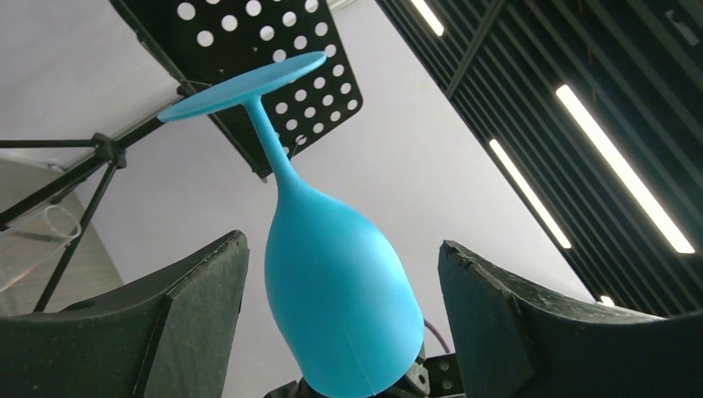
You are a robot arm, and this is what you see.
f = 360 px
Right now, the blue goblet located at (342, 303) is 25 mm from the gripper tips.
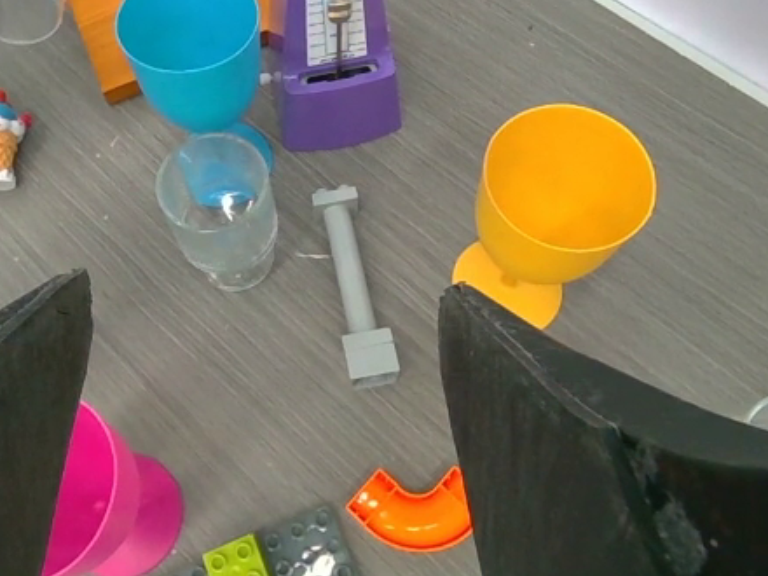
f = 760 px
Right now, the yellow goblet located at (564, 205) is 344 mm from the gripper tips.
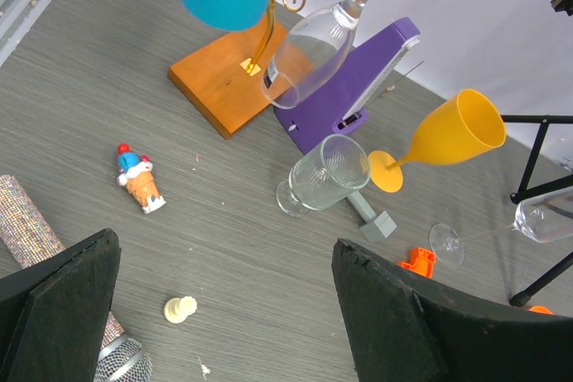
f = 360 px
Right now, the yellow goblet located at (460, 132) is 404 mm from the gripper tips.
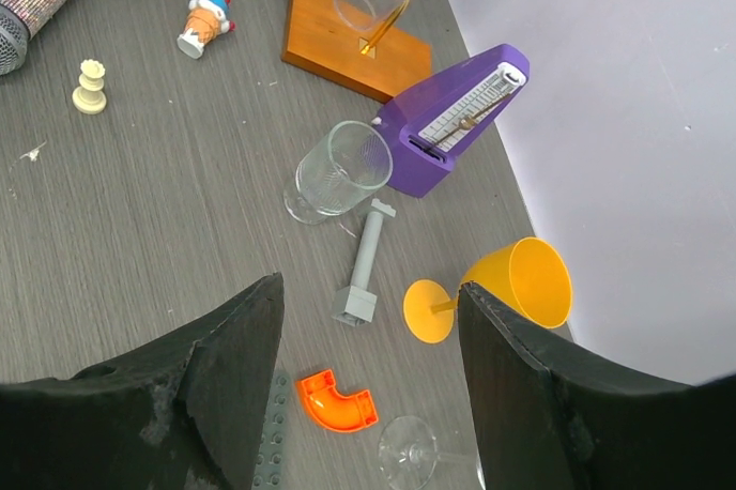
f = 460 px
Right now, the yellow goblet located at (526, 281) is 340 mm from the gripper tips.
